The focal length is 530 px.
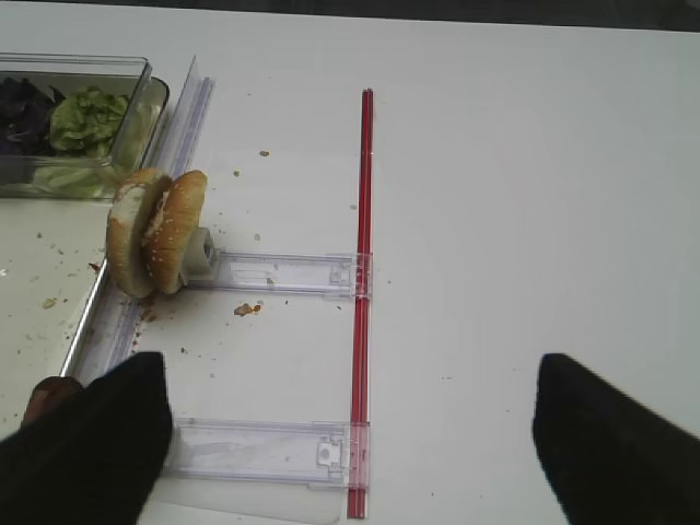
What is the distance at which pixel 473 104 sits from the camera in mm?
541

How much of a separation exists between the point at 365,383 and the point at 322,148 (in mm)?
231

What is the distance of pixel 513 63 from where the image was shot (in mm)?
585

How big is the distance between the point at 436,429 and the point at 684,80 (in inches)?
18.93

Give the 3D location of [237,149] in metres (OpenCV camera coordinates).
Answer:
(-0.106, -0.089, 0.490)

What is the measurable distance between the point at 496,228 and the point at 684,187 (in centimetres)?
18.2

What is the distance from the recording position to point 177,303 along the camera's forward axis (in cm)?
38.9

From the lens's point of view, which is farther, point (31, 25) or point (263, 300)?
point (31, 25)

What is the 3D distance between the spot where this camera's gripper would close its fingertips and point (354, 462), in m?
0.229

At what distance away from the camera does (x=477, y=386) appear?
359 millimetres

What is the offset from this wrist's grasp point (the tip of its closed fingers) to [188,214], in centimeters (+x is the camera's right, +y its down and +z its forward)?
(-10.3, -5.3, 21.7)

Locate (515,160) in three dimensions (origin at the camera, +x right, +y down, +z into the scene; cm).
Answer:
(14.9, -7.9, 49.3)

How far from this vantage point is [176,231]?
0.333 meters

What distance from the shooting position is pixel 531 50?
1.973ft

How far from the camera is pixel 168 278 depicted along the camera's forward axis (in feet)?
1.118

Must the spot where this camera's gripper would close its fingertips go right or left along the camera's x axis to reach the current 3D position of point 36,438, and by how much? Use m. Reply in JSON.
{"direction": "left", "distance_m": 0.048}

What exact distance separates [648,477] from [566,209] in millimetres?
410

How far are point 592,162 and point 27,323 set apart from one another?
479 mm

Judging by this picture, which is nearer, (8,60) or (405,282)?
(405,282)

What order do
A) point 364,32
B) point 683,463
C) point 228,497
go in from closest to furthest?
point 683,463
point 228,497
point 364,32

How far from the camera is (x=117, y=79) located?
0.486 metres

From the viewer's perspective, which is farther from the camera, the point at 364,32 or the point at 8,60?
the point at 364,32

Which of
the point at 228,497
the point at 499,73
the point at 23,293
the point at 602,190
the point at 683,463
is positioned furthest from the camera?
the point at 499,73

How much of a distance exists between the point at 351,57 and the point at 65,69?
28.0cm

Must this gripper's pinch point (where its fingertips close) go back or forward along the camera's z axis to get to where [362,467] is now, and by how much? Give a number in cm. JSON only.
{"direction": "forward", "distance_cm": 20.5}

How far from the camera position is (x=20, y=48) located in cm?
57.0

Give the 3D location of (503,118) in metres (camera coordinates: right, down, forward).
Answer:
(0.148, -0.126, 0.528)
